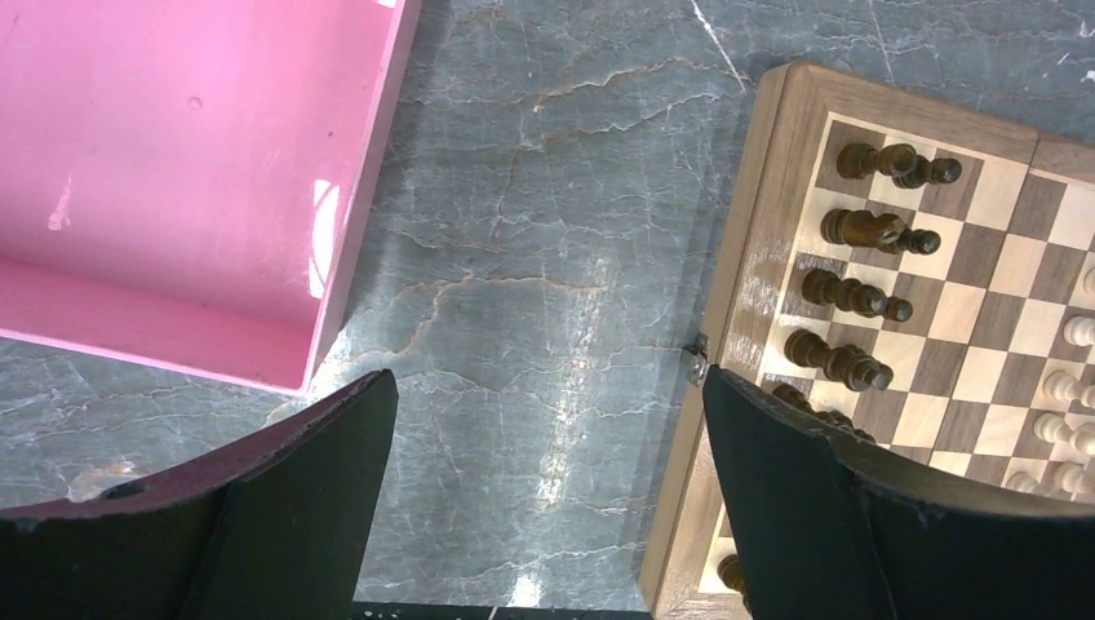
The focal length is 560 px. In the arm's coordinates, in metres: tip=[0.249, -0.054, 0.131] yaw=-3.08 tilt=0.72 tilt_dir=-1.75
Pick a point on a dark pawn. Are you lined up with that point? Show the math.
Dark pawn: pixel (860, 160)
Spot straight below the gripper: (499, 304)
Offset right in the picture ≈ 0.160 m
Offset up in the picture ≈ 0.066 m
Picture right, in the arm's axes = (cos(yaw), sin(yaw)) = (cos(-3.08), sin(-3.08)) = (-0.998, -0.062)
Picture up, in the arm's axes = (-sin(yaw), cos(yaw)) = (0.062, -0.998)
Move = offset right × picture right + offset up × picture up = 0.160 × (-0.998, -0.062) + 0.066 × (0.062, -0.998) = (-0.156, -0.076) m
Goal = tip + move = (0.249, -0.054) + (-0.156, -0.076) = (0.093, -0.130) m
Length of the move = √((-0.156)² + (-0.076)²) = 0.174 m
Lined up (within 0.02 m)? 0.174 ≥ 0.02, so no
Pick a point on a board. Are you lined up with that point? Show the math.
Board: pixel (993, 291)
Spot straight below the gripper: (499, 304)
Offset right in the picture ≈ 0.260 m
Offset up in the picture ≈ 0.003 m
Picture right, in the arm's axes = (cos(yaw), sin(yaw)) = (cos(-3.08), sin(-3.08)) = (-0.998, -0.062)
Picture up, in the arm's axes = (-sin(yaw), cos(yaw)) = (0.062, -0.998)
Move = offset right × picture right + offset up × picture up = 0.260 × (-0.998, -0.062) + 0.003 × (0.062, -0.998) = (-0.259, -0.019) m
Goal = tip + move = (0.249, -0.054) + (-0.259, -0.019) = (-0.010, -0.073) m
Length of the move = √((-0.259)² + (-0.019)²) = 0.260 m
Lined up (within 0.02 m)? 0.260 ≥ 0.02, so no
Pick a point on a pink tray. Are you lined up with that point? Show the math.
Pink tray: pixel (195, 110)
Spot straight below the gripper: (499, 304)
Offset right in the picture ≈ -0.120 m
Offset up in the picture ≈ 0.083 m
Picture right, in the arm's axes = (cos(yaw), sin(yaw)) = (cos(-3.08), sin(-3.08)) = (-0.998, -0.062)
Picture up, in the arm's axes = (-sin(yaw), cos(yaw)) = (0.062, -0.998)
Move = offset right × picture right + offset up × picture up = -0.120 × (-0.998, -0.062) + 0.083 × (0.062, -0.998) = (0.125, -0.075) m
Goal = tip + move = (0.249, -0.054) + (0.125, -0.075) = (0.374, -0.129) m
Length of the move = √(0.125² + (-0.075)²) = 0.146 m
Lined up (within 0.02 m)? 0.146 ≥ 0.02, so no
